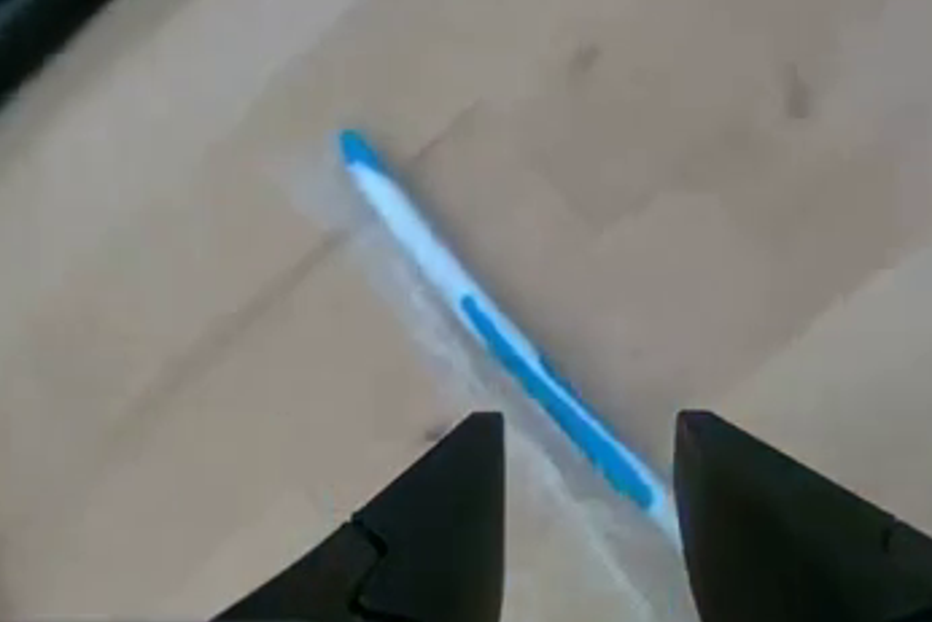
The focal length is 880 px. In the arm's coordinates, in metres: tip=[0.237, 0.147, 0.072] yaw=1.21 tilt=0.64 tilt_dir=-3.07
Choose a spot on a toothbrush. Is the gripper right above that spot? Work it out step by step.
Toothbrush: pixel (631, 477)
Where the gripper would land: (667, 458)
Gap right in the image ≈ -0.008 m
Gap up in the image ≈ -0.004 m
Image right, in the arm's axes = (cos(yaw), sin(yaw)) = (cos(1.21), sin(1.21)) = (0.353, 0.936)
Image up, in the arm's axes = (-sin(yaw), cos(yaw)) = (-0.936, 0.353)
Move = gap right × image right + gap up × image up = -0.008 × (0.353, 0.936) + (-0.004) × (-0.936, 0.353) = (0.001, -0.009) m
Target = tip + move = (0.237, 0.147) + (0.001, -0.009) = (0.238, 0.138) m
Length of the move = √(0.001² + (-0.009)²) = 0.009 m
Lined up (within 0.02 m)? 0.009 < 0.02, so yes
